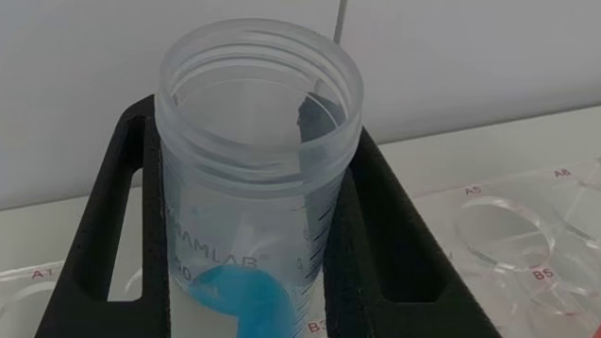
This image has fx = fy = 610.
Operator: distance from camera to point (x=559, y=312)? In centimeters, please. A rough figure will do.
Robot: about 24 centimeters
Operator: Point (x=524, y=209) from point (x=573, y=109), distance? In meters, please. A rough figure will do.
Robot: about 0.22 meters
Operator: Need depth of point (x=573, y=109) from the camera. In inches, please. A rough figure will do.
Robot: about 17 inches
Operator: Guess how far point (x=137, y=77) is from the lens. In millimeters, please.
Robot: about 267 millimeters
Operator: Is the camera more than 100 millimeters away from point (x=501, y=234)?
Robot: yes
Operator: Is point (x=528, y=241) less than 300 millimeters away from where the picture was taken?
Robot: yes
